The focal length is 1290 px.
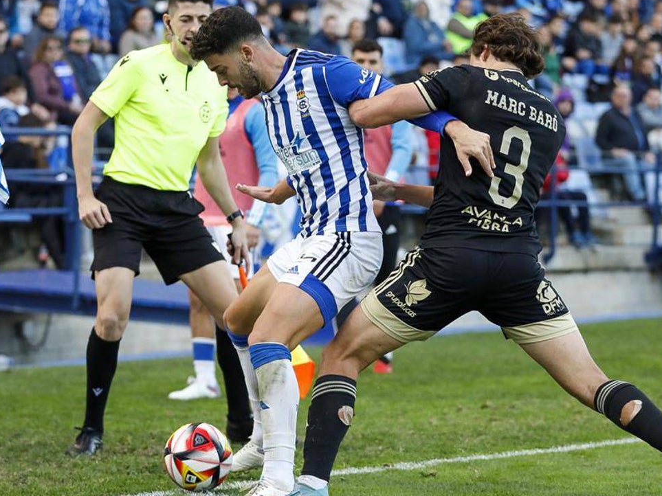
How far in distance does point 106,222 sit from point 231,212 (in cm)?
75

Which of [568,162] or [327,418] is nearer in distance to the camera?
[327,418]

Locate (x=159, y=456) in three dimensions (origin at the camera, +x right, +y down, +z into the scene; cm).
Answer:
(-87, 106, 662)

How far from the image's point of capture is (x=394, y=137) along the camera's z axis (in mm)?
9547

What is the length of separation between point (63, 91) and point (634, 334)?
6.41m

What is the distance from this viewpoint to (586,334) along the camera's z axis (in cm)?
1274

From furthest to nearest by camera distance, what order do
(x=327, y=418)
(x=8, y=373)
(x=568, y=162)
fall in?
1. (x=568, y=162)
2. (x=8, y=373)
3. (x=327, y=418)

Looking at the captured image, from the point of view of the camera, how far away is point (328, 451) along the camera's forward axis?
16.6ft

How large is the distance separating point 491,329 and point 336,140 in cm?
856

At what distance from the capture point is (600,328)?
13.3 m

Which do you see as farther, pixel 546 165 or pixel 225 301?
pixel 225 301

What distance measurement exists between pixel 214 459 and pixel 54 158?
7.85 metres

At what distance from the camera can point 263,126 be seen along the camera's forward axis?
846cm

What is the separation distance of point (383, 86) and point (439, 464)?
2.08 meters

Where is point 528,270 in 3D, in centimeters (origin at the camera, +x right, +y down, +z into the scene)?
(78, 9, 511)

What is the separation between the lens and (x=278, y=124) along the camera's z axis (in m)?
5.30

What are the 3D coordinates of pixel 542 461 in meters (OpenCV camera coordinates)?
(1.05, 1.06, 6.40)

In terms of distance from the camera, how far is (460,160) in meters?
4.91

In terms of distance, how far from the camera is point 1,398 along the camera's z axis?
8849 millimetres

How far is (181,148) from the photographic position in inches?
273

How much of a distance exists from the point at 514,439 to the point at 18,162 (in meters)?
6.95

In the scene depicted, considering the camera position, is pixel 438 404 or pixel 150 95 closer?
pixel 150 95

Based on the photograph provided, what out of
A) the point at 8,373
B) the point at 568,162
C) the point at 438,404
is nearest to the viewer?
the point at 438,404
